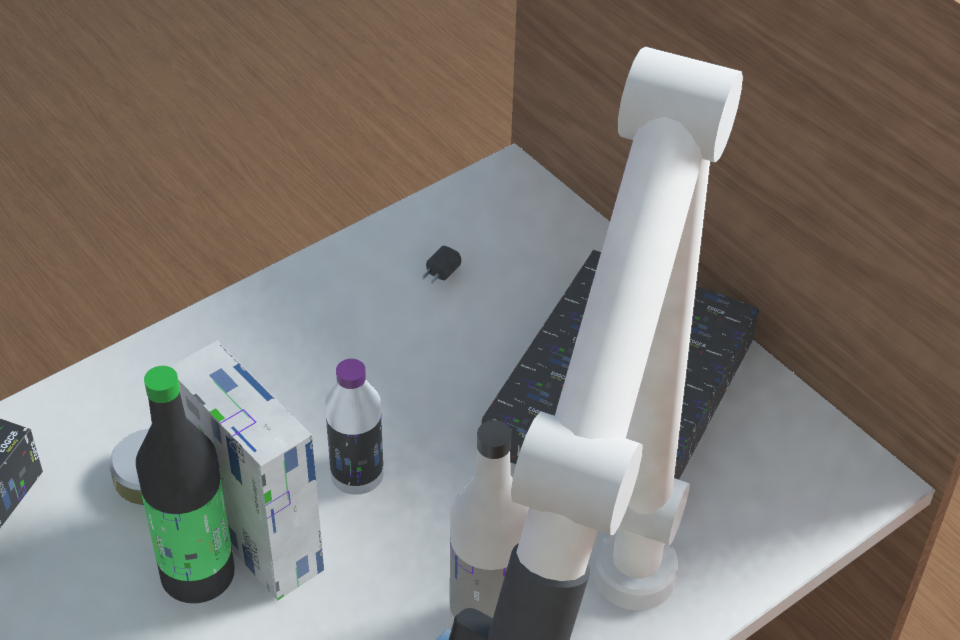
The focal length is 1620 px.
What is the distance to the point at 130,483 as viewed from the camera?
5.580 ft

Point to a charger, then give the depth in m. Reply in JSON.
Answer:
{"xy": [442, 263], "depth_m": 1.948}

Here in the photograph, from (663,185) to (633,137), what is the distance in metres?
0.056

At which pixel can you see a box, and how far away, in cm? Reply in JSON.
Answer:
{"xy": [257, 468], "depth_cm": 149.4}

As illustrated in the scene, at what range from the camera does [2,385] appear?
2840 millimetres

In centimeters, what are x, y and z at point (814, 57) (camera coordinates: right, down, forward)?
(33.2, -26.1, 160.9)

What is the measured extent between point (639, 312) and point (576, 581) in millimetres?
186

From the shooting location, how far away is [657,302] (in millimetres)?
1082

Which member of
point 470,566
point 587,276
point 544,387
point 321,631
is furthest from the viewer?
point 587,276

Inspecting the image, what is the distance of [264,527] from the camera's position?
156.2 centimetres

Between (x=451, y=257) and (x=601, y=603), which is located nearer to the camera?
(x=601, y=603)

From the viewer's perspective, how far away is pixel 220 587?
164.0 centimetres

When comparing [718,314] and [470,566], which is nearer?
[470,566]

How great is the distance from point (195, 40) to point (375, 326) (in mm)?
1808

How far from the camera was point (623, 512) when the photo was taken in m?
1.083

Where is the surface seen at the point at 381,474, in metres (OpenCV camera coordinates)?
(-0.106, 0.166, 1.744)

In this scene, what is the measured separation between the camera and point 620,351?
1.066m

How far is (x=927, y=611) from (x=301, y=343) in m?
1.205

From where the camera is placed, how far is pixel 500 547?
147.0 centimetres
